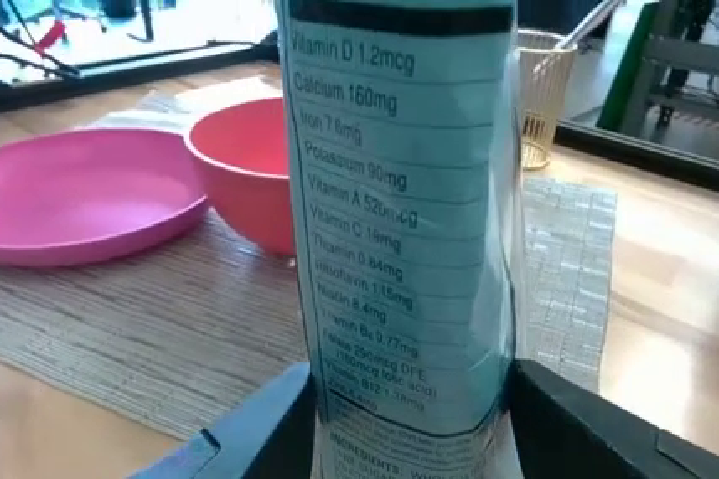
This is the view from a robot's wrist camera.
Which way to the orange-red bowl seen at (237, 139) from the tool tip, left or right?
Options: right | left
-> left
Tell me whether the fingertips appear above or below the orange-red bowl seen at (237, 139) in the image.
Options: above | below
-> below
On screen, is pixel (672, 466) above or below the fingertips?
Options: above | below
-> below
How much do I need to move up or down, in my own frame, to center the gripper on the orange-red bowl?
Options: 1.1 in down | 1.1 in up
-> 1.1 in up
